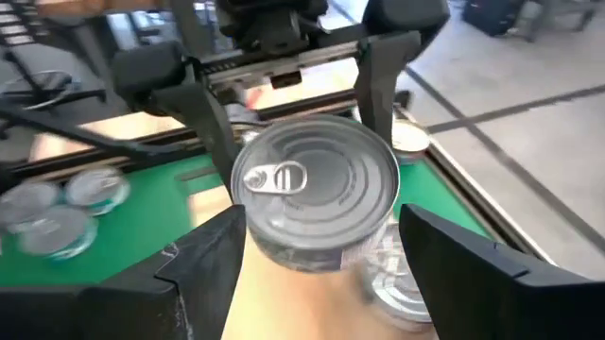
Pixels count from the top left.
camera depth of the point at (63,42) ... 54.8 in
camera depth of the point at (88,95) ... 76.7 in
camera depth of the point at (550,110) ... 81.4 in
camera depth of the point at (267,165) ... 4.8 in
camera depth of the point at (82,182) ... 20.2 in
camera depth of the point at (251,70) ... 7.0 in
